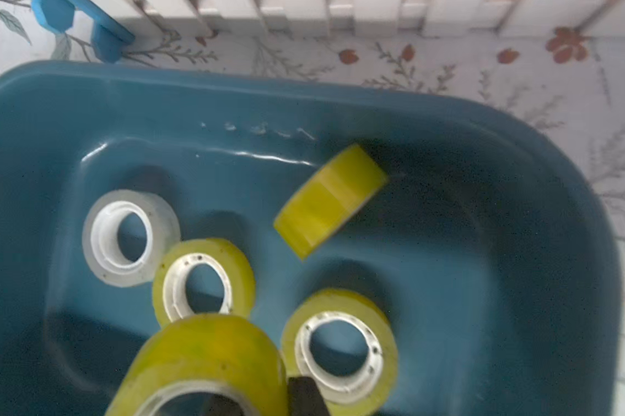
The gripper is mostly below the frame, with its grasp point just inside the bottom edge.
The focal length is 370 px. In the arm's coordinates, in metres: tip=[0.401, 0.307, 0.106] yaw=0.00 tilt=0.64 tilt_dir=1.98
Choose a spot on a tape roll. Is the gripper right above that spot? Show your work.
Tape roll: pixel (354, 394)
Where the gripper would land: (265, 400)
Gap right in the picture ~ 0.018 m
Gap up in the picture ~ -0.022 m
Picture right, in the arm's axes = (cos(yaw), sin(yaw)) = (cos(0.00), sin(0.00)) = (1.000, 0.000)
Picture up, in the arm's axes = (-sin(yaw), cos(yaw)) = (0.000, 1.000)
Move = gap right * picture right + gap up * picture up = 0.018 * (1.000, 0.000) + (-0.022) * (0.000, 1.000) = (0.018, -0.022) m
New position = tip + move = (0.401, 0.307) + (0.018, -0.022) = (0.419, 0.285) m
Length of the move = sqrt(0.018**2 + (-0.022)**2) = 0.028 m
Lined up (within 0.02 m)? 0.028 >= 0.02, so no
